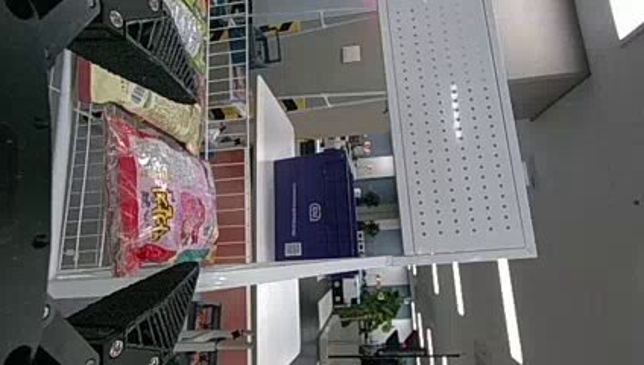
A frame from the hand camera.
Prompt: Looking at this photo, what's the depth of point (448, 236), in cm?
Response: 50.2cm

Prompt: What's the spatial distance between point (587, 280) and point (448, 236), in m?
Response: 2.488m

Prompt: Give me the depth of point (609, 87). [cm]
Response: 197.3cm

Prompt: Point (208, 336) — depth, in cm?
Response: 154.5cm

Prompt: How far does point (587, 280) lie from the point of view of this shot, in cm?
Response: 228.0cm

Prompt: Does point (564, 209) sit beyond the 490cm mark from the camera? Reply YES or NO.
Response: NO

